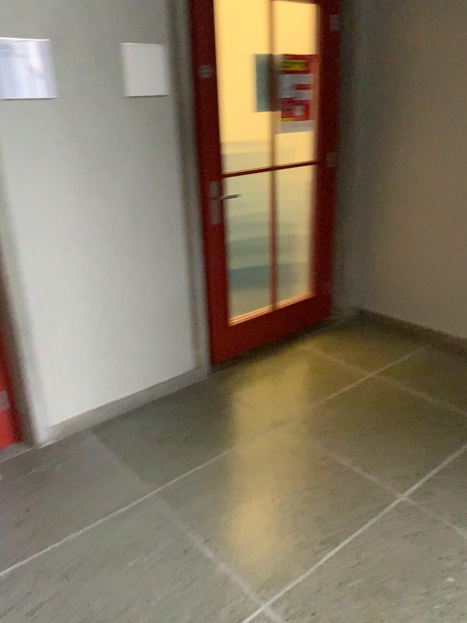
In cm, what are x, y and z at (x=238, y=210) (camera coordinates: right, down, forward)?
(3, -58, 297)

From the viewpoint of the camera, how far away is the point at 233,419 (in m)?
2.60

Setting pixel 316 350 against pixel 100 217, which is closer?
pixel 100 217

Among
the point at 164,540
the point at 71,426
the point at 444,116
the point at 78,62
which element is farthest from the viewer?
the point at 444,116

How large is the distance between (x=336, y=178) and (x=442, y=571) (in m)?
2.43

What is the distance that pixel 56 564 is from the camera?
1785 millimetres

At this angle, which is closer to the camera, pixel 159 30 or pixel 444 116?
pixel 159 30

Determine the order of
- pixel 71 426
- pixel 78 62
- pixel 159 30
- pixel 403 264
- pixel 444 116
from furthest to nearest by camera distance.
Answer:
pixel 403 264 → pixel 444 116 → pixel 71 426 → pixel 159 30 → pixel 78 62

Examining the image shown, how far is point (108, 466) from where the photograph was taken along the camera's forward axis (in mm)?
2266

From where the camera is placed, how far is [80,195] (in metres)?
2.28

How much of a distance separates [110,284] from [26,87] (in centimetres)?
90

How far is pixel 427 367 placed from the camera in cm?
302

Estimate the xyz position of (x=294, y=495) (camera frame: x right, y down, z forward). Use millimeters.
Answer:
(240, 721, 2062)

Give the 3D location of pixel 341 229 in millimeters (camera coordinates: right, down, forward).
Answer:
(734, -554, 3551)

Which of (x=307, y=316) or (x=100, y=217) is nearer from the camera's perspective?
(x=100, y=217)

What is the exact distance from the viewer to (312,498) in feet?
6.71

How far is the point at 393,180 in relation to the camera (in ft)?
10.9

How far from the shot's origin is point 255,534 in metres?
1.88

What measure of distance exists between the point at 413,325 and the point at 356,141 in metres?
1.26

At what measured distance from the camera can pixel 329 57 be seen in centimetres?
311

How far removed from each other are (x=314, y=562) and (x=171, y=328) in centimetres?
142

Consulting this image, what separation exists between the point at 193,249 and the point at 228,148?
59cm

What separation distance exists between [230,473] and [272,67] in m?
2.14
